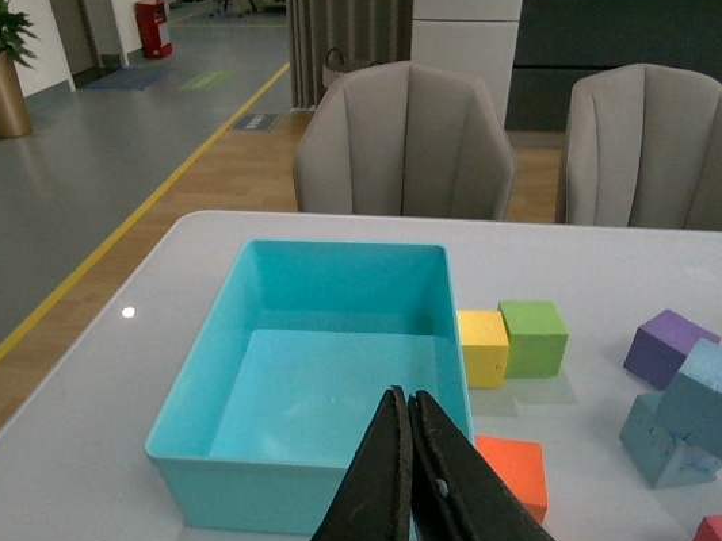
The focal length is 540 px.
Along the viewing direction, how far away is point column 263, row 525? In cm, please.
Depth: 41.0 cm.
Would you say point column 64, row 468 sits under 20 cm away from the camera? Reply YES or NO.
NO
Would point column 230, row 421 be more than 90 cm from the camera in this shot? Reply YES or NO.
NO
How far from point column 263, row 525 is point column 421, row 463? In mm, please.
My estimate is 381 mm.
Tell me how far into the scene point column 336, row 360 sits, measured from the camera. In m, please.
About 0.598 m from the camera.
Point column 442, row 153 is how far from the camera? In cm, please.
It's 102.0 cm away.
